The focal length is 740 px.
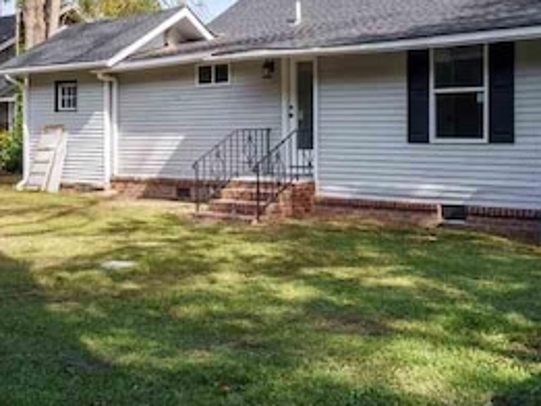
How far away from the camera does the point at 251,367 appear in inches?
172

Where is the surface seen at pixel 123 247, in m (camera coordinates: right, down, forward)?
(-1.72, 0.50, 8.91)

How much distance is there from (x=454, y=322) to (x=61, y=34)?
1537cm

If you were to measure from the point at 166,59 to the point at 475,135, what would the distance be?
19.6 ft

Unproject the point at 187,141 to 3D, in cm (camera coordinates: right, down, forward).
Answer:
(-156, -119, 1418)

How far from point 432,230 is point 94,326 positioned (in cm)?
581

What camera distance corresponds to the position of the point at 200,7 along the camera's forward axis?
24864 mm

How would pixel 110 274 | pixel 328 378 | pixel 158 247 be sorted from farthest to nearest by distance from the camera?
1. pixel 158 247
2. pixel 110 274
3. pixel 328 378

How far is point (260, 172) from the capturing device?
12596 millimetres

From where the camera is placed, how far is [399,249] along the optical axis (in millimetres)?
8515

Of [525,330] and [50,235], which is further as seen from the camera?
[50,235]

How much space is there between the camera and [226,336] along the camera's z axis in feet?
16.6

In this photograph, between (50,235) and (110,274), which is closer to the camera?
(110,274)

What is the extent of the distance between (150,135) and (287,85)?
146 inches

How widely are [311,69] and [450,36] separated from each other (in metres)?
3.35

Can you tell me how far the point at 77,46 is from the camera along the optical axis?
53.9ft

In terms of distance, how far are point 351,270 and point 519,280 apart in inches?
63.0

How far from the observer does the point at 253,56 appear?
38.5ft

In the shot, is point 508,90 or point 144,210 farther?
point 144,210

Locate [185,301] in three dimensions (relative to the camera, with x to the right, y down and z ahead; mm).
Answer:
(-677, 780, 6129)

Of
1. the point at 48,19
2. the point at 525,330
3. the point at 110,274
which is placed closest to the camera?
the point at 525,330

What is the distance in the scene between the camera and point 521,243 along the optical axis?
29.2ft

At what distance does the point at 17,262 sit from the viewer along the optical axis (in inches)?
313
